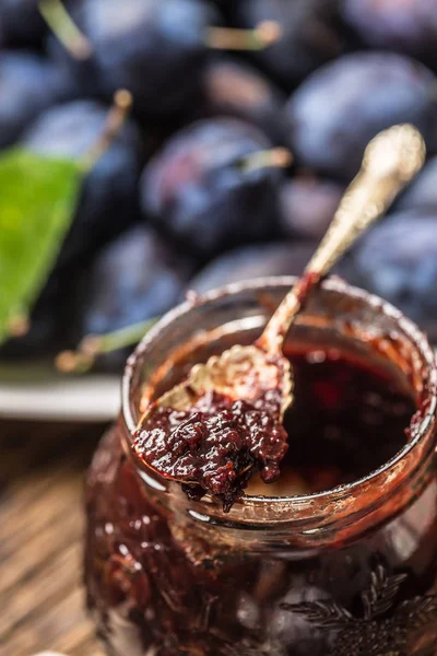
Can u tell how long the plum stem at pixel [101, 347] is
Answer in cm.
3.0
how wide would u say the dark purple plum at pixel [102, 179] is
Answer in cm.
4.1
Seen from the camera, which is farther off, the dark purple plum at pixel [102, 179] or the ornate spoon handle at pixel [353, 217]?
dark purple plum
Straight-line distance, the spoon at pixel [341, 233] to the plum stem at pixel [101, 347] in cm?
9.4
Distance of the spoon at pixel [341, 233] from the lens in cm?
30.8
